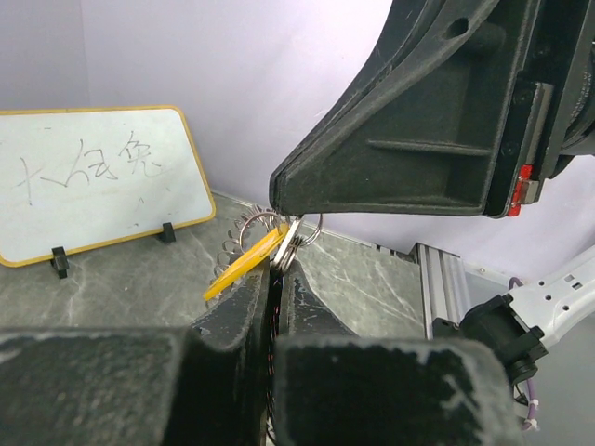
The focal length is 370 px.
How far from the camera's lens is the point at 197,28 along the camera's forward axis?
0.594 m

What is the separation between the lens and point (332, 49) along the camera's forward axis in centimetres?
57.1

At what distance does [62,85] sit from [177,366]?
777mm

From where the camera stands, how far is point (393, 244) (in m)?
0.761

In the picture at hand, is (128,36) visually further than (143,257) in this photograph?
Yes

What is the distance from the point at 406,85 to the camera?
11.8cm

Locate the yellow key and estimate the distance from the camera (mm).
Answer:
(244, 264), 131 mm

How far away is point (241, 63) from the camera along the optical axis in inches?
24.09

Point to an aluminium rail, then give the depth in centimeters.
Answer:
(446, 287), 66.3 centimeters

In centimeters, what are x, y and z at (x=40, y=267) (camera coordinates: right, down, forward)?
(-34.3, 5.6, 48.3)

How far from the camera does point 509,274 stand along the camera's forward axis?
2.424 ft

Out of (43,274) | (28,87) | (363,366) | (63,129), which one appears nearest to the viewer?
(363,366)

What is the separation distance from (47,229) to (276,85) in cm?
40.8

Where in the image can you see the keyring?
(272,226)

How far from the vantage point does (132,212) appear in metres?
0.541

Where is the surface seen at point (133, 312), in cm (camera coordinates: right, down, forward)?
(-21.1, 11.3, 46.7)

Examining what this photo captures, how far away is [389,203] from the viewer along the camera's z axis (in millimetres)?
132

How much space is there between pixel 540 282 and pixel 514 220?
29.9cm

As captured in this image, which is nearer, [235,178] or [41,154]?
[41,154]

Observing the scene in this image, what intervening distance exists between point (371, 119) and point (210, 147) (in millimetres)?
635
